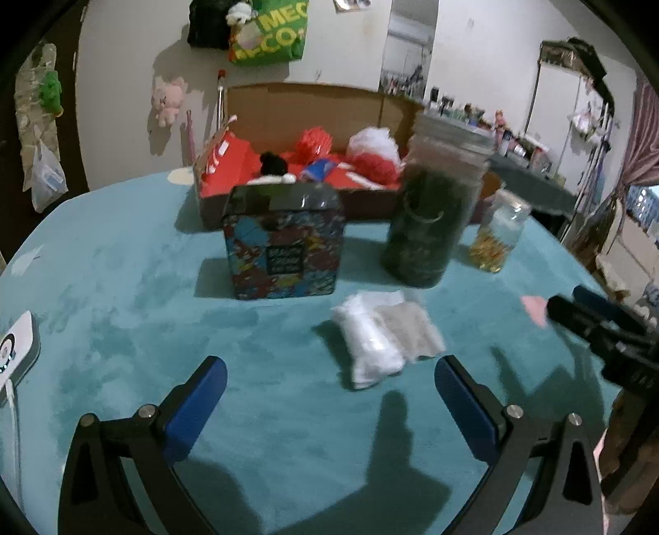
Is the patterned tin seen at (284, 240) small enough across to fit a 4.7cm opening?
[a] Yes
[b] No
b
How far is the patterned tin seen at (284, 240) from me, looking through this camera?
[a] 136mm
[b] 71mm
a
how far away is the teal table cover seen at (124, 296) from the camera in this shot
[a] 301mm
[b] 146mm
b
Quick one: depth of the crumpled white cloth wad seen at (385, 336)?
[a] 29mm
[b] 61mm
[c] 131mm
c
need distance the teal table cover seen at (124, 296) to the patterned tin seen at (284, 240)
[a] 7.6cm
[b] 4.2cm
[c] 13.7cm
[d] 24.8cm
c
